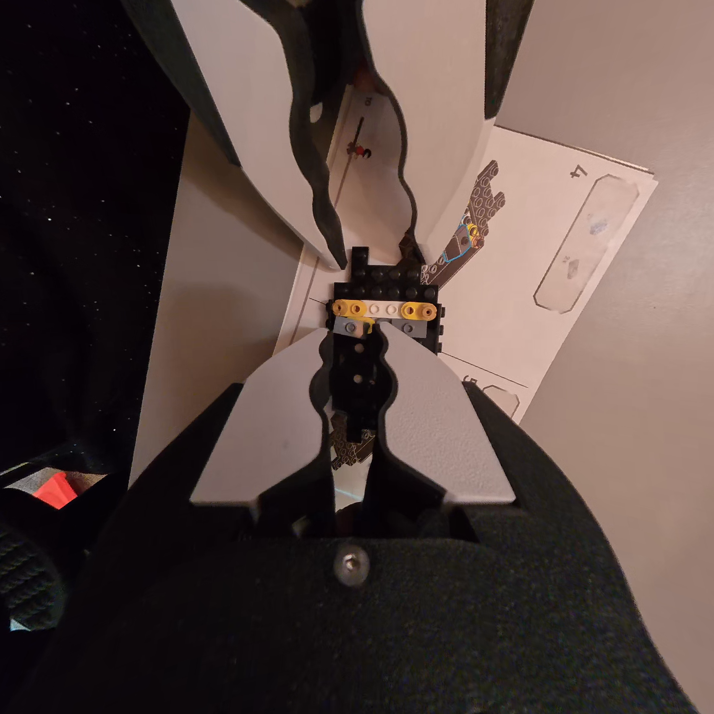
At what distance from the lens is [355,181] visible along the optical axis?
0.140m

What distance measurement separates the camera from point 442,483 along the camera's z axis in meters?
0.067

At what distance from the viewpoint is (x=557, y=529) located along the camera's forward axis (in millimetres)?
59

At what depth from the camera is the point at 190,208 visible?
0.519 feet

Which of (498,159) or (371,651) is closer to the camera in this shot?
(371,651)

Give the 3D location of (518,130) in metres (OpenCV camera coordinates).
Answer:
(0.065, -0.092, 0.124)

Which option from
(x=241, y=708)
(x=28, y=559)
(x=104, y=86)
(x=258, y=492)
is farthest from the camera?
(x=28, y=559)

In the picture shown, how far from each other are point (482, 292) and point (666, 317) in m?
0.074

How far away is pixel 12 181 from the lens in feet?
0.438

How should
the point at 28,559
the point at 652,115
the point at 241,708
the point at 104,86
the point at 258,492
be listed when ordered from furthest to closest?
the point at 28,559, the point at 104,86, the point at 652,115, the point at 258,492, the point at 241,708

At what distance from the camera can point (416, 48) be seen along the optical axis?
7.2 centimetres

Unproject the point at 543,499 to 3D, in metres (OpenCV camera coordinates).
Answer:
(0.038, 0.029, 0.064)

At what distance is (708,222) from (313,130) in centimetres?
16.6

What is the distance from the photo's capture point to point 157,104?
14.8 cm

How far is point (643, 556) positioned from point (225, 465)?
205 mm

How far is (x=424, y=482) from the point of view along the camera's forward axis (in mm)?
67

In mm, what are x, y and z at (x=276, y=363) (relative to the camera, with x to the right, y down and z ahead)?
(-28, 2, 104)

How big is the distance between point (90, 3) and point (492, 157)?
0.631ft

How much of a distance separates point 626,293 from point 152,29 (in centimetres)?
18.4

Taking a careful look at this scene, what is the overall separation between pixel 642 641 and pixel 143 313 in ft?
0.744

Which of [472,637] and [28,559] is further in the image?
[28,559]

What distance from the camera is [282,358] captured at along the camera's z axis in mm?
107

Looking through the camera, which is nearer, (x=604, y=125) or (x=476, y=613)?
(x=476, y=613)
